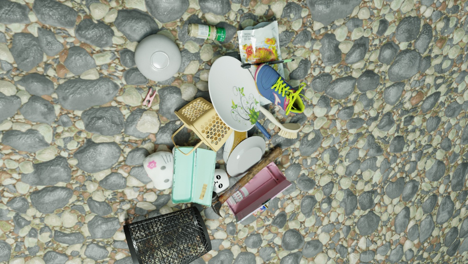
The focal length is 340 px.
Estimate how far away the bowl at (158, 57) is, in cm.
96.7
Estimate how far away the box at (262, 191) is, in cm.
119.8
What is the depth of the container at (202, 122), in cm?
102.3
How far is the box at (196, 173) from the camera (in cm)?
106.0
